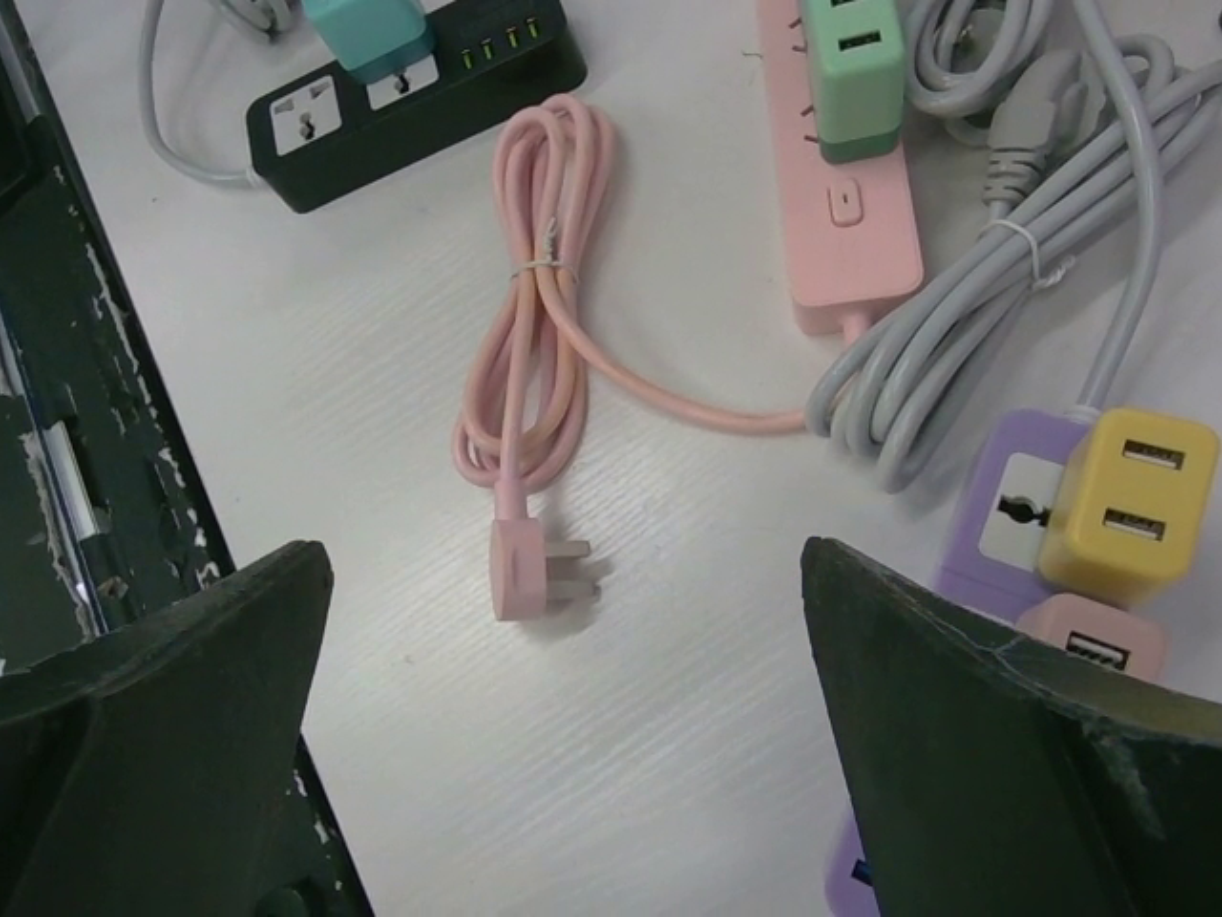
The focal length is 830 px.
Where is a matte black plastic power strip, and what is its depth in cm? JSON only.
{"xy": [327, 142], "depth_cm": 37.0}
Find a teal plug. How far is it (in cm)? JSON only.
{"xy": [867, 138], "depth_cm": 28.1}
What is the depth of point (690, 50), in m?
0.363
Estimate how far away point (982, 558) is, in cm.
24.0
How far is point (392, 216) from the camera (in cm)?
38.5
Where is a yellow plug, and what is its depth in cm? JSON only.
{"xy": [1137, 478], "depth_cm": 19.4}
